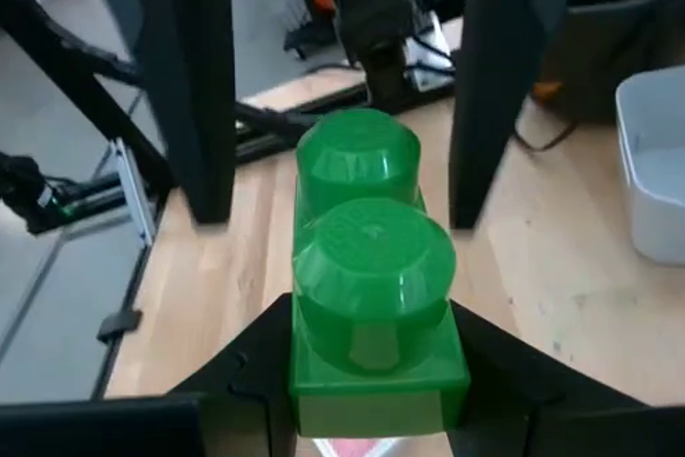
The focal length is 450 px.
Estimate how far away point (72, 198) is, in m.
0.748
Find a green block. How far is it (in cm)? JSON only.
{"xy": [380, 378], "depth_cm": 7.4}
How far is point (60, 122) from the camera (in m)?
3.312
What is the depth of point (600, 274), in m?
0.349
